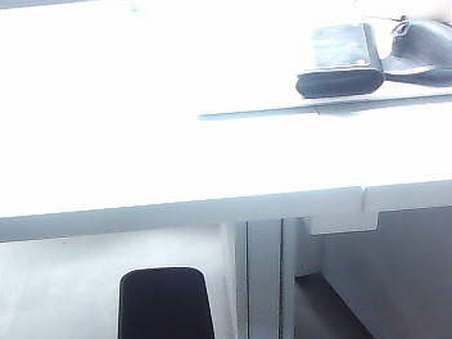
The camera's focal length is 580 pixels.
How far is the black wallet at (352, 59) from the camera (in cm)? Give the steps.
True size ≈ 7.7 cm
Opposite edges: (309, 63), (378, 57)
Apparent size = sqrt((378 - 309)^2 + (63 - 57)^2) = 69 px
Depth = focal length * true size / apparent size = 580 * 7.7 / 69 = 64.7 cm
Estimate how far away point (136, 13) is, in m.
1.064
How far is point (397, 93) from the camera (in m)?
0.628
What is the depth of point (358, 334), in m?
1.383
